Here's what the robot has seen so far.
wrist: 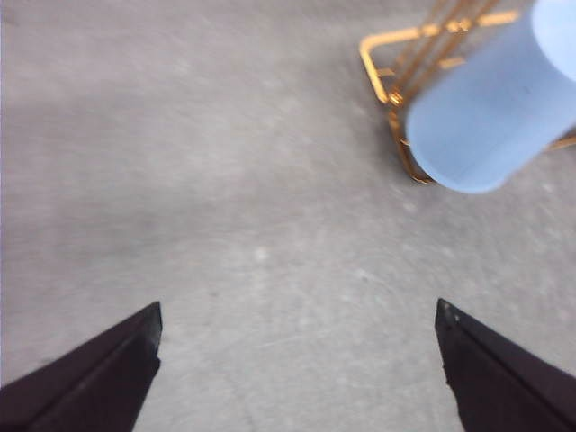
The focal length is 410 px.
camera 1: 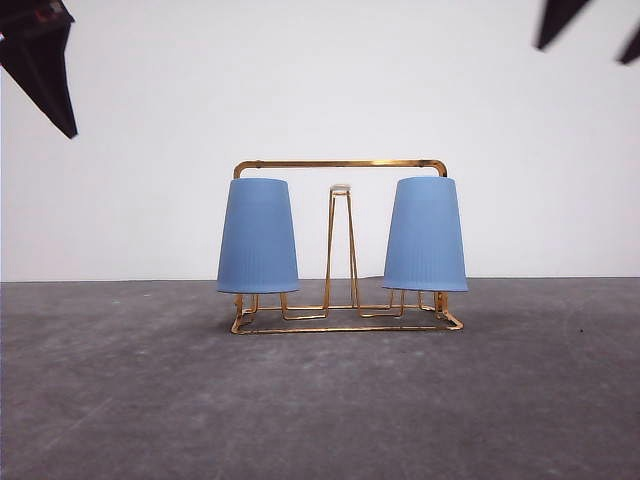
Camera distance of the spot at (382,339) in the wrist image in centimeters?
Estimated at 30.1 cm.

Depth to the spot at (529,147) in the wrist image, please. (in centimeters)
Depth: 23.6 cm.

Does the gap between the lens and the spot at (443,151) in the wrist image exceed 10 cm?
yes

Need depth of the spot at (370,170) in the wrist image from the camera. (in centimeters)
Close to 33.3 cm.

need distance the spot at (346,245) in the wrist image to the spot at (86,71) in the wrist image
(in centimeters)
23.8 cm

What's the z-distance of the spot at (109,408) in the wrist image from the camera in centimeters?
It's roughly 9.4 cm from the lens.

